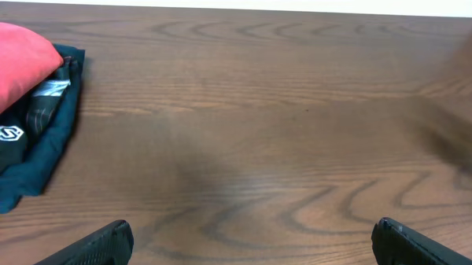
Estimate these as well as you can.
**Question:** In the image from the wrist camera, what shift lines the gripper up on the coral cloth at (30, 58), in cm?
**Answer:** 29.3 left, then 2.4 up

**Question:** How far forward until the jaws are level with the coral cloth at (30, 58), in cm?
**Answer:** 27.3

